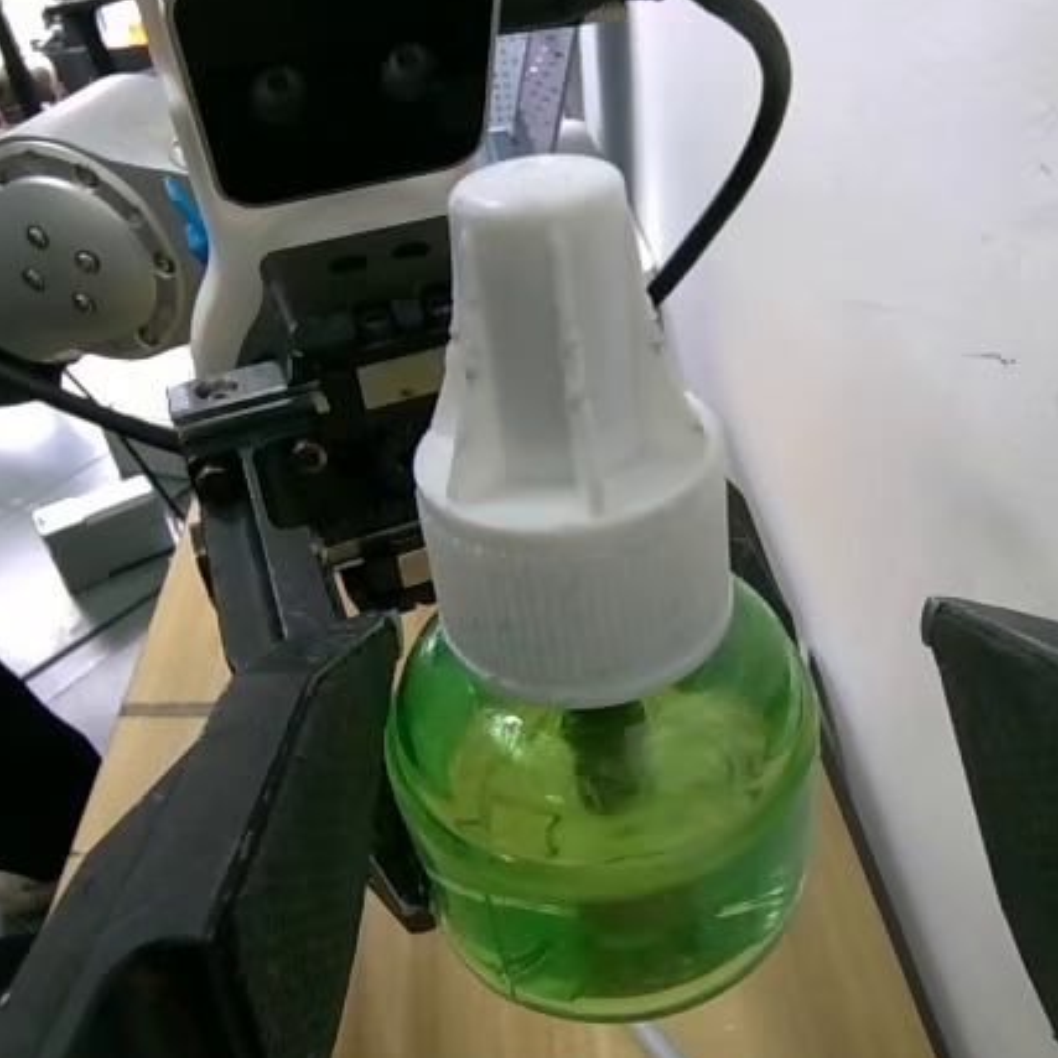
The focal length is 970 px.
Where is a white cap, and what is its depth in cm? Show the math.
Pixel: (571, 469)
Edges: (557, 156), (581, 708)
Size in the image = sqrt((581 - 557)^2 + (708 - 156)^2) = 553 px
Real size: about 4.9 cm
Depth = focal length * real size / size in the image = 970 * 4.9 / 553 = 8.6 cm
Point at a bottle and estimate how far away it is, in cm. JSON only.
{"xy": [603, 729], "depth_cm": 9.5}
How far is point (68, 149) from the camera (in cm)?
23.1
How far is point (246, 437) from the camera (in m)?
0.161
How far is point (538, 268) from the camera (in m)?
0.074
